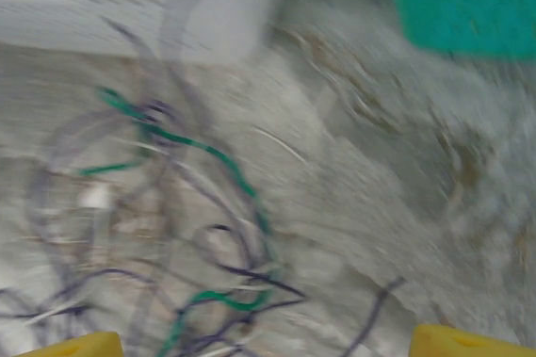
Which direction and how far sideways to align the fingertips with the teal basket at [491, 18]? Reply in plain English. Seen from the wrist camera, the teal basket at [491, 18] is offset from the fingertips by 3.5 in to the right.
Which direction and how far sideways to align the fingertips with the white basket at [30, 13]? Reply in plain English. Seen from the wrist camera, the white basket at [30, 13] is offset from the fingertips by 5.1 in to the left.
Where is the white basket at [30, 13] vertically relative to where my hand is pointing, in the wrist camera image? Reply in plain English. The vertical component of the white basket at [30, 13]'s offset from the gripper axis, in the wrist image, is 3.3 in up.
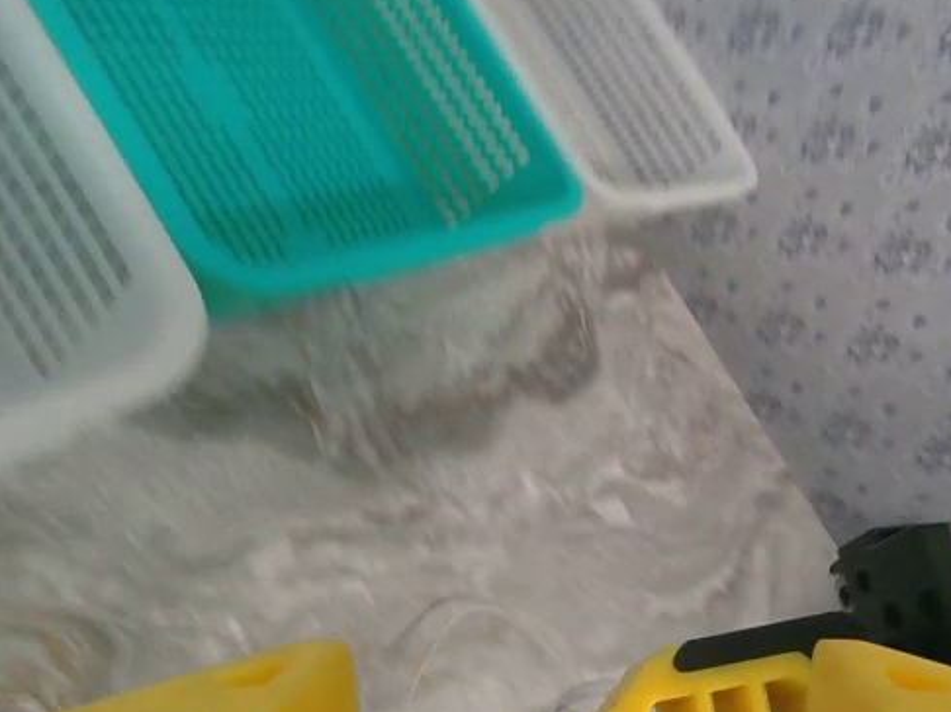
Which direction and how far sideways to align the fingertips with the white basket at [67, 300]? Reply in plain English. Seen from the wrist camera, the white basket at [67, 300] is offset from the fingertips by 7.9 in to the left.
